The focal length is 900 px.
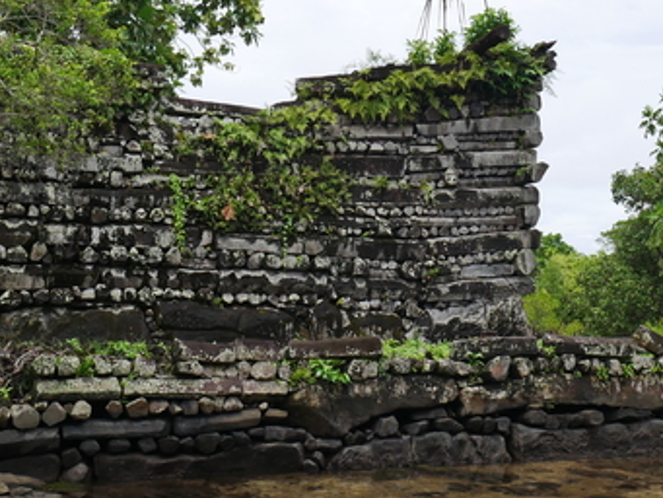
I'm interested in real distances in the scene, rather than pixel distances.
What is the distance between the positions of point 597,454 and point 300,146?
573 centimetres

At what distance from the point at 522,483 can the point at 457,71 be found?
624 cm

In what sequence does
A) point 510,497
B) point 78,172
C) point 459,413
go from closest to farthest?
point 510,497, point 459,413, point 78,172

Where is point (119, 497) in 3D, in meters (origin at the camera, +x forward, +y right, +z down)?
(7.77, -1.79, 2.13)

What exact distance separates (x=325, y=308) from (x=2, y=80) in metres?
4.83

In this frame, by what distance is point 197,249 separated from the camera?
12.2 meters

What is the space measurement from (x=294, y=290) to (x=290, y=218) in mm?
993

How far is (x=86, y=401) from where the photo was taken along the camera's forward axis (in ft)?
27.4

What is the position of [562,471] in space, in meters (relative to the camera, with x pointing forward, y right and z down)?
(9.25, 2.47, 2.38)

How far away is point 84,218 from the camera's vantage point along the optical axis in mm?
11825

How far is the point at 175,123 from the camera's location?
12453 millimetres

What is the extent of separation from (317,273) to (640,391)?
182 inches

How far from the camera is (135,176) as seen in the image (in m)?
12.1

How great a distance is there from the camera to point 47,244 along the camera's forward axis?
11.6 metres

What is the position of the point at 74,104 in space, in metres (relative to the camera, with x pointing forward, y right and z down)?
(11.01, -2.98, -1.68)

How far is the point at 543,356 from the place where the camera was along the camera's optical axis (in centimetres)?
1007

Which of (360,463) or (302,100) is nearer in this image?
(360,463)

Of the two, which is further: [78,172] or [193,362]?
[78,172]

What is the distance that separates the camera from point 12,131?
445 inches

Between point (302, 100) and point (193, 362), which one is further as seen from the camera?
point (302, 100)

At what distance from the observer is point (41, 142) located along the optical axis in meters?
11.0

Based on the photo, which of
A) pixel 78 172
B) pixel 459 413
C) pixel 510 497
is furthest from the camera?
pixel 78 172

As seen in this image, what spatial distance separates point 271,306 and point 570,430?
14.4 feet
